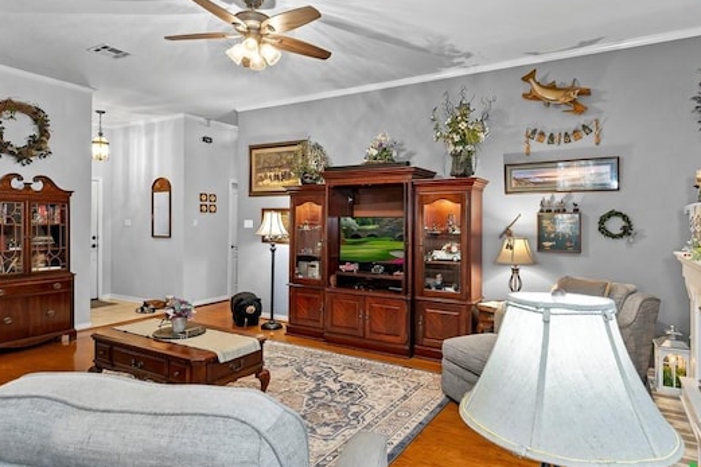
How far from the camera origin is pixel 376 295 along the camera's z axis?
4804mm

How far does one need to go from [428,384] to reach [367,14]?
10.3ft

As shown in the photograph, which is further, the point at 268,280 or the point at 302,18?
the point at 268,280

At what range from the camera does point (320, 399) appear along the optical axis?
360 centimetres

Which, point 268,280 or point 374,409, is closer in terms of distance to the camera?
point 374,409

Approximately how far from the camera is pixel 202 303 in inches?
290

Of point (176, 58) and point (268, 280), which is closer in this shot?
point (176, 58)

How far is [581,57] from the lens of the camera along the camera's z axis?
4.16 meters

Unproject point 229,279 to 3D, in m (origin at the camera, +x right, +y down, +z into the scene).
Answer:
(-2.10, 0.79, 7.94)

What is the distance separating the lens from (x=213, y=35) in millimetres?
3062

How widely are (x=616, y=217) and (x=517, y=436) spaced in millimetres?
3870

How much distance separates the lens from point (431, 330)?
4561 millimetres

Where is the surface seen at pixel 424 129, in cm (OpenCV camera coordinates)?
(85, -120, 507)

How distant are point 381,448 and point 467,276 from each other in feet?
10.3

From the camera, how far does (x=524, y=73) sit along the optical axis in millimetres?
4447

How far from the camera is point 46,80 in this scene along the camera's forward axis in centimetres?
522

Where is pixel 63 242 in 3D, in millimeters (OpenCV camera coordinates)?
(-3317, 101, 5347)

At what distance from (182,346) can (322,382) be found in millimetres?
1252

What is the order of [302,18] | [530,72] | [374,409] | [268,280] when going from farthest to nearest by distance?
[268,280] → [530,72] → [374,409] → [302,18]

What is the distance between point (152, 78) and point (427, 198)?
3.45m

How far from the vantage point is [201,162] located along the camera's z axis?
7.34m

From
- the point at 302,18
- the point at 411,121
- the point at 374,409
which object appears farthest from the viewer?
the point at 411,121

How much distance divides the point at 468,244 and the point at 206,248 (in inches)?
183
